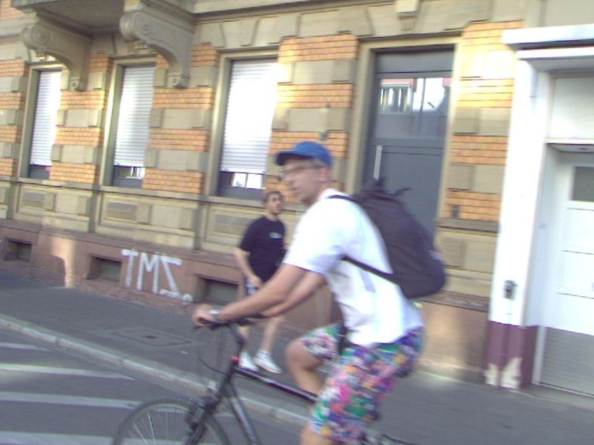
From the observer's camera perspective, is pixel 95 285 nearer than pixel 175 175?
No

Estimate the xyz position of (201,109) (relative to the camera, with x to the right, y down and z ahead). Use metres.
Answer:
(-1.41, -1.61, 10.09)

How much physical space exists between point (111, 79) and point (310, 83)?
422 centimetres

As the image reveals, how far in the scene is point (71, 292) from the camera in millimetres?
11200

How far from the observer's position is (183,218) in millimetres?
10059

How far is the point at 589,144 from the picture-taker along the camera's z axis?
268 inches

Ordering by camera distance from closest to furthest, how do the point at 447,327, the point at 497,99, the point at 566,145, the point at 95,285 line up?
the point at 447,327
the point at 566,145
the point at 497,99
the point at 95,285

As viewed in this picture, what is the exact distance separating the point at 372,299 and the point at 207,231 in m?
7.61

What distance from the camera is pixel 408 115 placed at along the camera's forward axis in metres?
9.80

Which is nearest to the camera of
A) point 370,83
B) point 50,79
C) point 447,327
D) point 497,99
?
point 447,327

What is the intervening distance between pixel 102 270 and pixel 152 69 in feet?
10.9

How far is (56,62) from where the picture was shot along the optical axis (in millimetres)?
11524

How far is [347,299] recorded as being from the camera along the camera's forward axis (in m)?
2.78

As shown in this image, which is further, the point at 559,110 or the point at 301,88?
the point at 301,88

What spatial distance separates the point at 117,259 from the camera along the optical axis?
10815 mm

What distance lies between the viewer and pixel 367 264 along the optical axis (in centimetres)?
255

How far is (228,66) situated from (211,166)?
146 centimetres

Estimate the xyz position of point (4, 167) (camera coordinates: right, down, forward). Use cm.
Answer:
(-557, -100, 1302)

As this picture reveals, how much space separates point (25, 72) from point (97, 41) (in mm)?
2188

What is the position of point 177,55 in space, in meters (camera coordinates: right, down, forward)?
(-1.77, -2.37, 10.09)

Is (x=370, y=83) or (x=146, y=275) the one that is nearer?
(x=370, y=83)

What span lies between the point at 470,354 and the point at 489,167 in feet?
6.51

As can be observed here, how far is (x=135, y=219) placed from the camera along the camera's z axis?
1100cm
